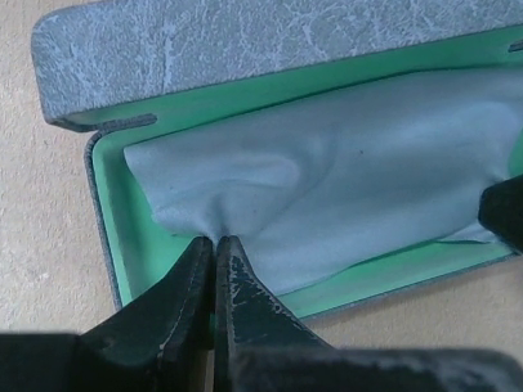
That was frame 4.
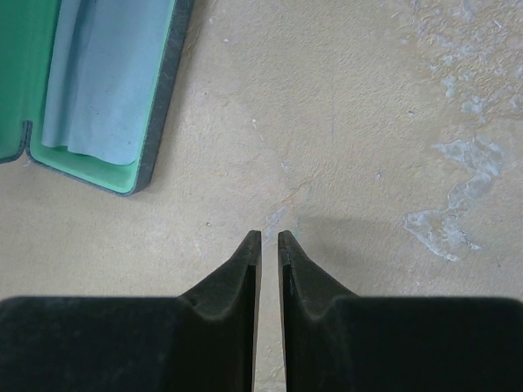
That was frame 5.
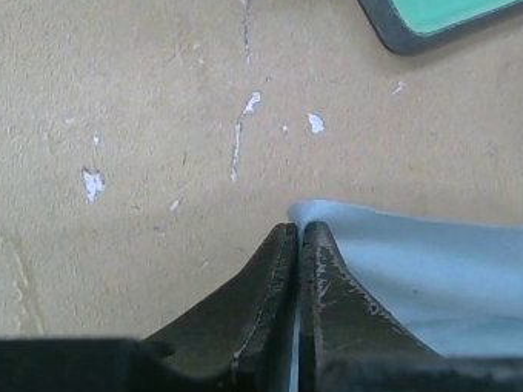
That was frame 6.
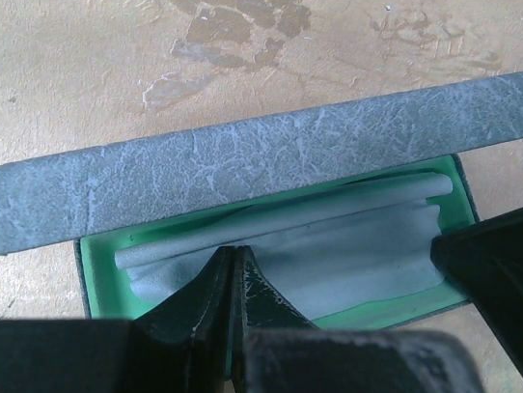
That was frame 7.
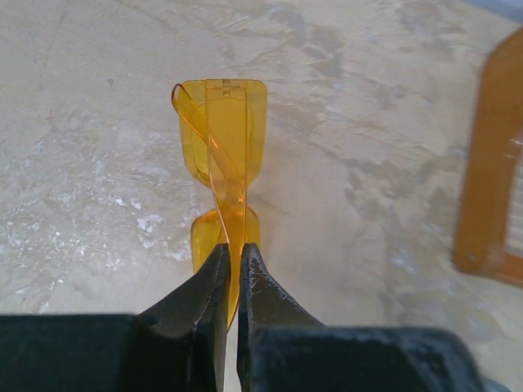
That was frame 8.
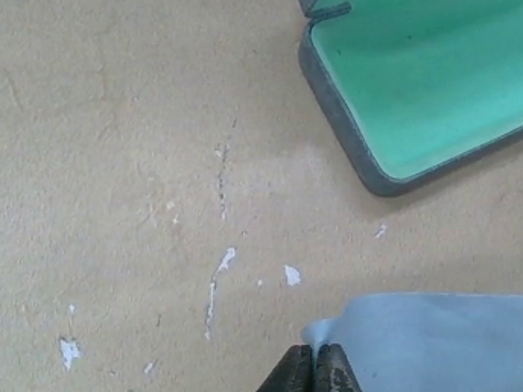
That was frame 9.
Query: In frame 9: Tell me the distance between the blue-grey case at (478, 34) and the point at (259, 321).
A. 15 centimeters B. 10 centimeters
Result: A
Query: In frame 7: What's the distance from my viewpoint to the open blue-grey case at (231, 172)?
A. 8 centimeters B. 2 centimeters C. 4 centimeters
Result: A
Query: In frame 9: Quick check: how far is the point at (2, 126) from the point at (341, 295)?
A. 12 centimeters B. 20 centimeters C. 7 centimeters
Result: A
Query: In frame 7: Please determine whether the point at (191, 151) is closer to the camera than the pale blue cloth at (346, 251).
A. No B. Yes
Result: B
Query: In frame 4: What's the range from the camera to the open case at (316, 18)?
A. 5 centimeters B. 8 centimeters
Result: B
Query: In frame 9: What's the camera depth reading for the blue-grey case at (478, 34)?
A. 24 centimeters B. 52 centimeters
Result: A
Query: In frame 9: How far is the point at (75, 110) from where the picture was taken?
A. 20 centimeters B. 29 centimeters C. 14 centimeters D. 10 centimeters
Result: A
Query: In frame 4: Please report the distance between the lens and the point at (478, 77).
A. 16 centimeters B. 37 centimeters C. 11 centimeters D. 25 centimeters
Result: A
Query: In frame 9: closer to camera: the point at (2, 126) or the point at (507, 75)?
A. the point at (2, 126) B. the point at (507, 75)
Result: A
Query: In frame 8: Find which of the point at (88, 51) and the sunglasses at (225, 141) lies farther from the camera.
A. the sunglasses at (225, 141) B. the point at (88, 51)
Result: B
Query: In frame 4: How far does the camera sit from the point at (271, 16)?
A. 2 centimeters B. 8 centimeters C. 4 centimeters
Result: B
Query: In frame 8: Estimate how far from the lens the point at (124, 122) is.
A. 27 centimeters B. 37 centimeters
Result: A
